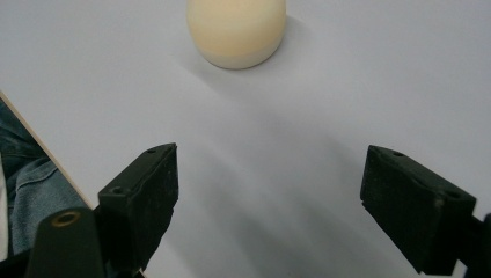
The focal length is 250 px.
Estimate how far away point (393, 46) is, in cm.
16.7
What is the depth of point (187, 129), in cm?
15.6
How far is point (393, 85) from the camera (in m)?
0.154
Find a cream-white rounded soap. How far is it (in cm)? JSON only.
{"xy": [235, 26], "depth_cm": 14.8}
